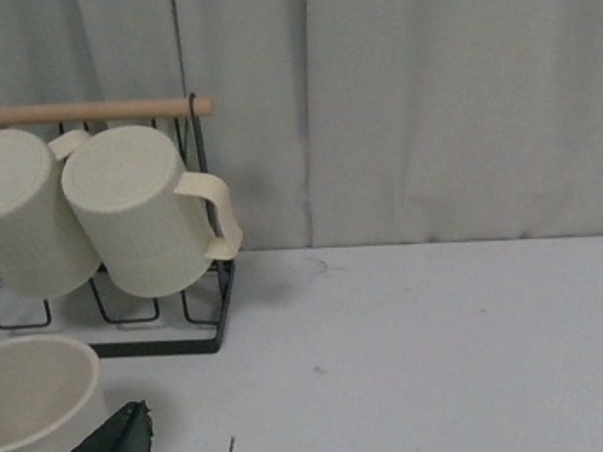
How much up-down offset separates the cup at [6, 416] from the TCP's approach line in the tool frame, in inches?
Answer:
8.8 in down
Is the tool tip left of the cup at [6, 416]?
Answer:
nope
What is the projected distance from the fingertips to the cup at [6, 416] along the approach direction, in inches?
Answer:
9.1 in
